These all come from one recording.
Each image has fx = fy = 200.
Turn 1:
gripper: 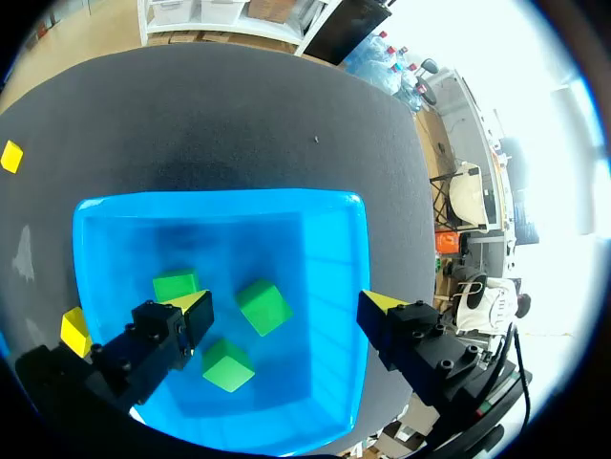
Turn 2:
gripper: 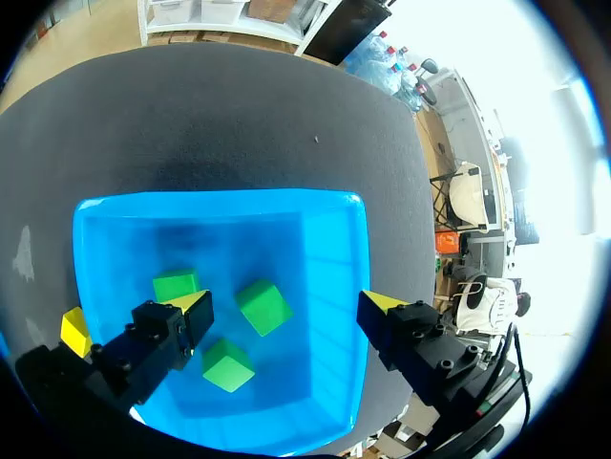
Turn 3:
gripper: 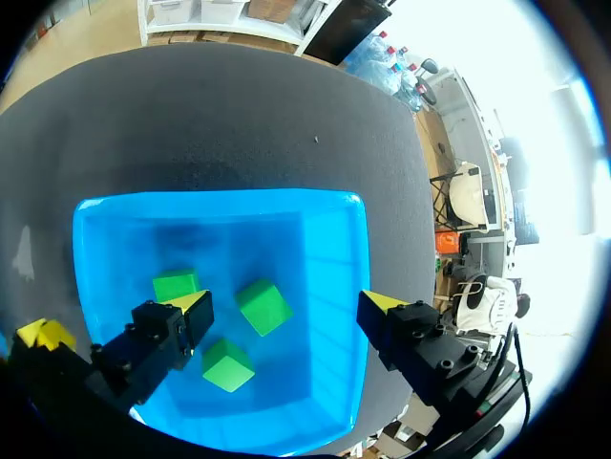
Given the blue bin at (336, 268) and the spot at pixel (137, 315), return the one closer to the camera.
Looking at the blue bin at (336, 268) and the spot at pixel (137, 315), the camera sits closer to the spot at pixel (137, 315).
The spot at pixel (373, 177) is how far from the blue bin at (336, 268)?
Straight-line distance, the blue bin at (336, 268) to the spot at pixel (373, 177): 13.9 cm.
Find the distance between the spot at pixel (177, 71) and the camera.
The spot at pixel (177, 71) is at a depth of 14.2 cm.
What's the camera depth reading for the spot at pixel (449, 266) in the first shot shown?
Seen from the camera, the spot at pixel (449, 266) in the first shot shown lies at a depth of 162.2 cm.
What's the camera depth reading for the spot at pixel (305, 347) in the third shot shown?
The depth at the spot at pixel (305, 347) in the third shot shown is 16.8 cm.
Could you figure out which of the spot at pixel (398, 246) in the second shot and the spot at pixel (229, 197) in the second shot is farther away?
From the camera's viewpoint, the farther of the spot at pixel (398, 246) in the second shot and the spot at pixel (229, 197) in the second shot is the spot at pixel (398, 246) in the second shot.
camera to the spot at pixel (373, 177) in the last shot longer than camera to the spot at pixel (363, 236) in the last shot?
yes
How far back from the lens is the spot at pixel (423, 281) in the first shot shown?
The camera sees the spot at pixel (423, 281) in the first shot shown at a depth of 25.2 cm.
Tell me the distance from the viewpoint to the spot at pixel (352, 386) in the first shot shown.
The range from the camera to the spot at pixel (352, 386) in the first shot shown is 11.1 cm.
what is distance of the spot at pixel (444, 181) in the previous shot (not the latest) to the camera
The camera sees the spot at pixel (444, 181) in the previous shot (not the latest) at a depth of 151.5 cm.
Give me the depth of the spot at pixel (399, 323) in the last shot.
The spot at pixel (399, 323) in the last shot has a depth from the camera of 6.0 cm.
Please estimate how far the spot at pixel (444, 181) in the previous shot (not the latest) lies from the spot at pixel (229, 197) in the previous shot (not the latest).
As the crow flies, the spot at pixel (444, 181) in the previous shot (not the latest) to the spot at pixel (229, 197) in the previous shot (not the latest) is 211.3 cm.
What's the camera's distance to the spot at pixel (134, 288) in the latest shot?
The distance from the camera to the spot at pixel (134, 288) in the latest shot comes out to 11.8 cm.
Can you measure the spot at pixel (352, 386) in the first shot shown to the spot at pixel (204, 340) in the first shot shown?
Going straight from the spot at pixel (352, 386) in the first shot shown to the spot at pixel (204, 340) in the first shot shown covers 12.5 cm.
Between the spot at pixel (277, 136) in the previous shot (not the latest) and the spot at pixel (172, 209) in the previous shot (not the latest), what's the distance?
Measured in 3D, the distance from the spot at pixel (277, 136) in the previous shot (not the latest) to the spot at pixel (172, 209) in the previous shot (not the latest) is 13.4 cm.
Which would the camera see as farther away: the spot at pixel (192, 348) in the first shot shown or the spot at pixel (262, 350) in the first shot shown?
For the spot at pixel (192, 348) in the first shot shown versus the spot at pixel (262, 350) in the first shot shown, the deeper object is the spot at pixel (262, 350) in the first shot shown.
